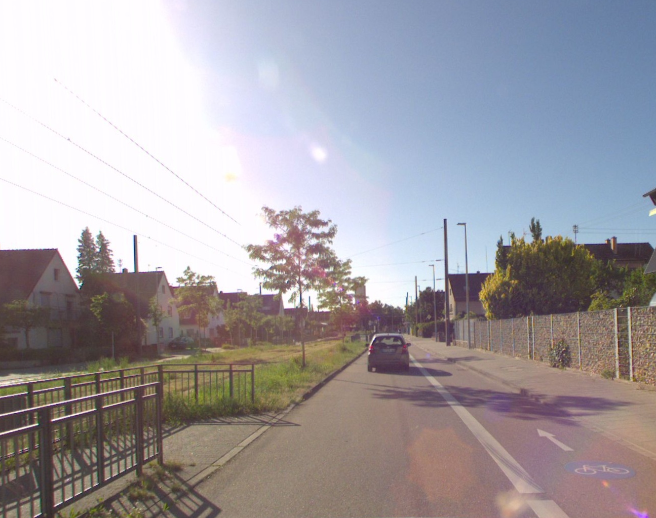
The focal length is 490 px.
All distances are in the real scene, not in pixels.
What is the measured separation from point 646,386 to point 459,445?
6.55 metres

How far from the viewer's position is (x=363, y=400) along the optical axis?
11.1 metres

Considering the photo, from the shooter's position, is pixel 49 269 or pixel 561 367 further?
pixel 49 269

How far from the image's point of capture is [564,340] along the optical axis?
15.4m

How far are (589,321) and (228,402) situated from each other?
10.4m

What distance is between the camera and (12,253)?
46.0m

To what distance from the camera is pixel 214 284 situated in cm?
3438

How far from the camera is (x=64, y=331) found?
45460 millimetres

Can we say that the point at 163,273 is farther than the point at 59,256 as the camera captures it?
Yes

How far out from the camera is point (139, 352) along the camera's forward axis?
46629 millimetres

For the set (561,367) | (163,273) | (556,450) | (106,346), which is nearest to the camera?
(556,450)

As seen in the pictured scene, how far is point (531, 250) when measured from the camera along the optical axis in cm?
3018

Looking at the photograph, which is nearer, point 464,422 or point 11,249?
point 464,422

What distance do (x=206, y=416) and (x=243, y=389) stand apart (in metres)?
3.01

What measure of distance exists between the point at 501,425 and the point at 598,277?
3142 centimetres

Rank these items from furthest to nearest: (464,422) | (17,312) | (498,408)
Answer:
1. (17,312)
2. (498,408)
3. (464,422)

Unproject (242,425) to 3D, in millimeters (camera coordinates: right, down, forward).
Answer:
(-1445, 2852, 8463)

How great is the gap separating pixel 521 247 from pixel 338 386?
20361 mm

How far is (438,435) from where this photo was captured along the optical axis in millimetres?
7089

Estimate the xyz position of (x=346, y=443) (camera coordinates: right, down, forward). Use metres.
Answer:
(0.28, 2.63, 6.86)

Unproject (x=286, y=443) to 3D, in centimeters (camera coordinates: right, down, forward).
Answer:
(-57, 265, 698)

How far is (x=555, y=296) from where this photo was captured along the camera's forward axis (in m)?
28.6

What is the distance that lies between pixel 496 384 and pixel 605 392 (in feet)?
13.2
